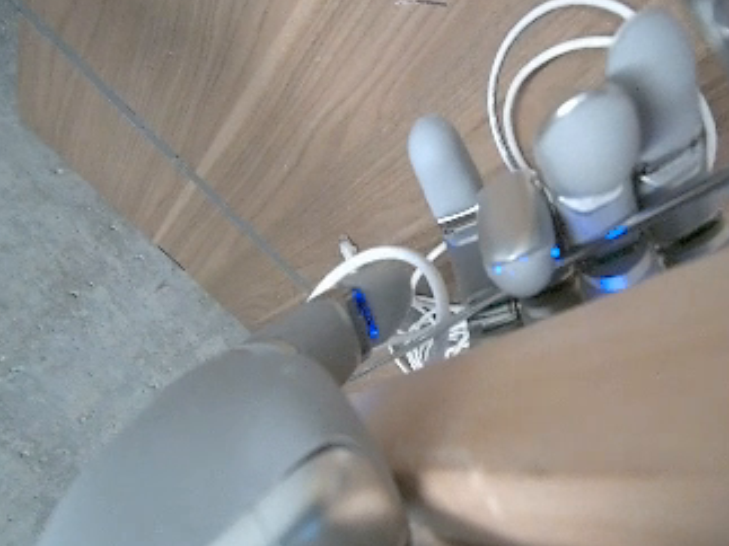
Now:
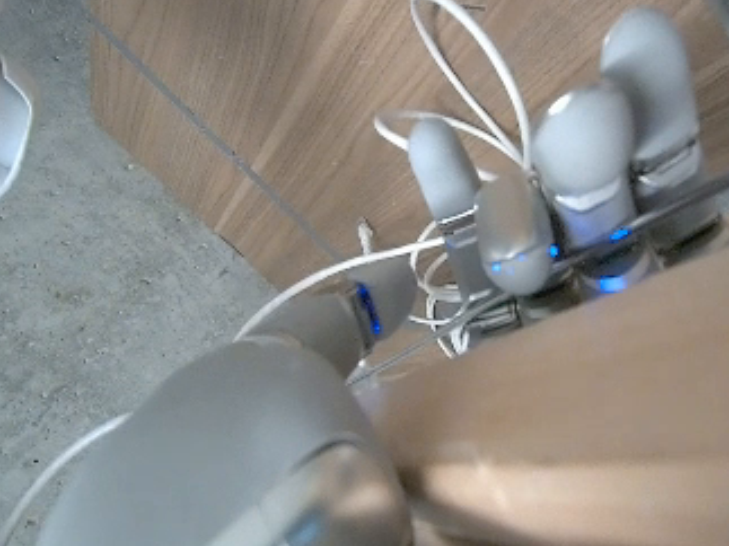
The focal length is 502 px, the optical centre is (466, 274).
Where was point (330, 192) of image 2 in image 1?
[281, 198]
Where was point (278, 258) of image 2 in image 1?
[223, 270]
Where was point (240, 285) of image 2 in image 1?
[180, 299]
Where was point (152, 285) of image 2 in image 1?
[79, 298]
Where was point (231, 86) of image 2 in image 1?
[176, 83]
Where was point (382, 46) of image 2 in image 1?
[339, 41]
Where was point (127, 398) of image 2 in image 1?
[45, 422]
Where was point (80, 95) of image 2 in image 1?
[4, 93]
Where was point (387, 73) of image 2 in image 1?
[344, 69]
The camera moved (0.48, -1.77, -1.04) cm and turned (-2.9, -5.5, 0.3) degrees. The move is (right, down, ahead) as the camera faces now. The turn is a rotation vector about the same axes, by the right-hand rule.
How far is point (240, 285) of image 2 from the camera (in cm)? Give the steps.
In image 1: (180, 299)
Lens distortion: small
Corrected for the turn = (180, 299) rotated by (2.9, 5.5, -0.3) degrees = (241, 274)
Shift in y = 274 - 285 = -11 px
Pixels from centre = 274 - 274 = 0 px
Depth = (focal length · move down - pixels from centre · move ahead) / shift = (502 · (-1.77) - 0 · (-1.04)) / (-11) = (-888.54 - 0) / (-11) = -888.54 / (-11) = 80.8 cm
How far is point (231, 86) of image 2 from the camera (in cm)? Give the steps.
In image 1: (176, 83)
Lens distortion: small, but non-square pixels can throw off triangulation
Depth by eye ≈ 50.6 cm
